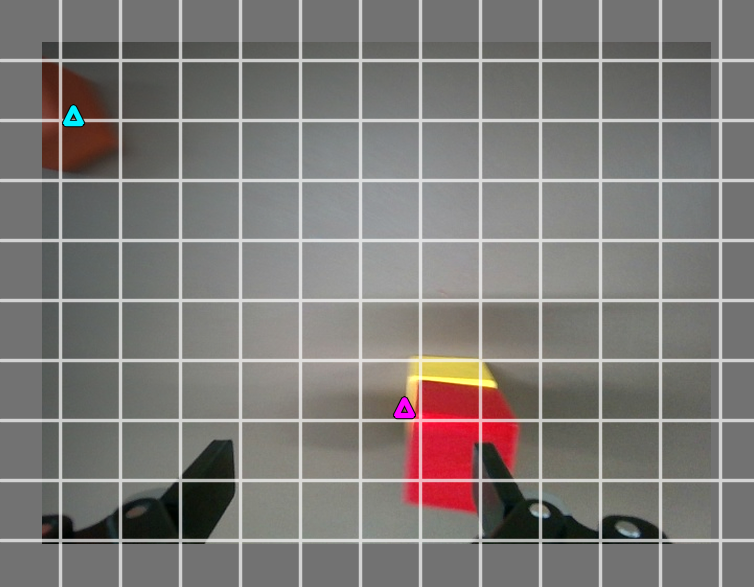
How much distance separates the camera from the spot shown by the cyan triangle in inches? 9.7 inches
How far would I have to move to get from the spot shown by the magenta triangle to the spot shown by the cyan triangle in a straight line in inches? 11.2 inches
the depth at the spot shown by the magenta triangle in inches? 11.5 inches
